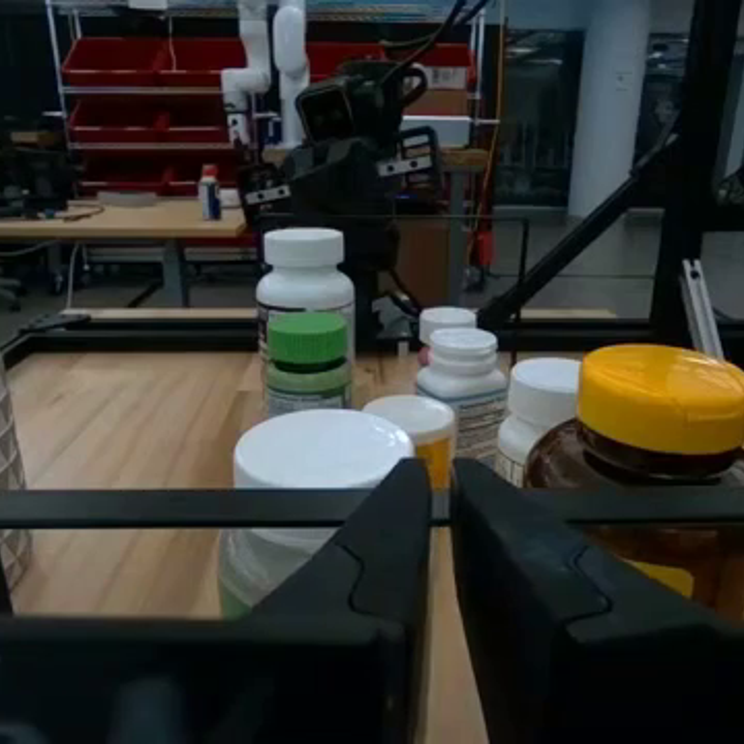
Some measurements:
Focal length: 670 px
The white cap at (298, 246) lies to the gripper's left.
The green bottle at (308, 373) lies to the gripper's left.
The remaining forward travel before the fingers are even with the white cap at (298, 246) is 32.8 cm.
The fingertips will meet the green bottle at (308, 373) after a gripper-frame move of 5.3 cm left, 6.3 cm down and 23.8 cm forward.
